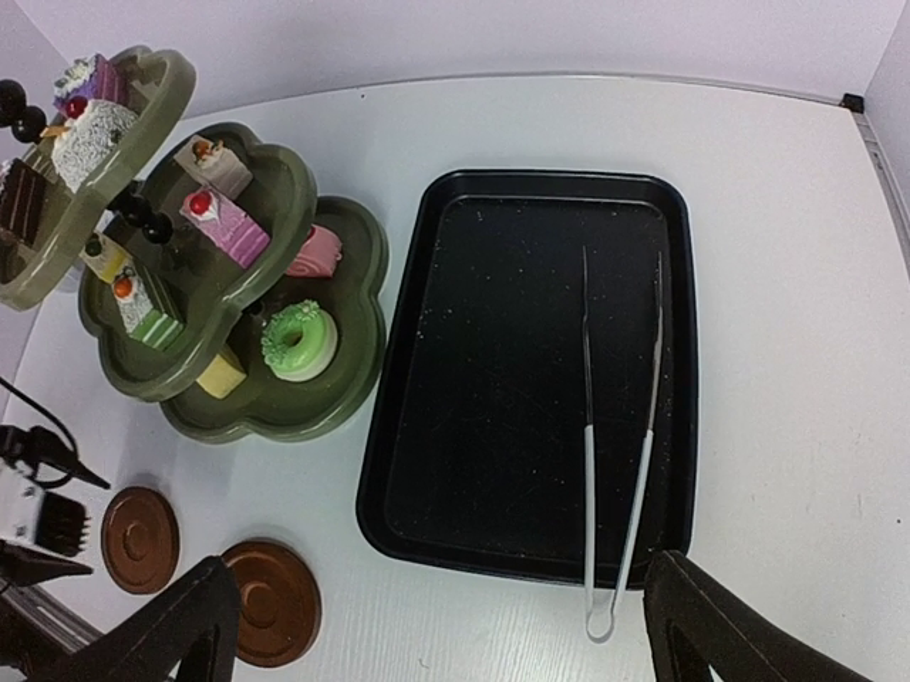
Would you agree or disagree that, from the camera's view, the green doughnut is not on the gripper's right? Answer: agree
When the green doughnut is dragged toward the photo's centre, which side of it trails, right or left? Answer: left
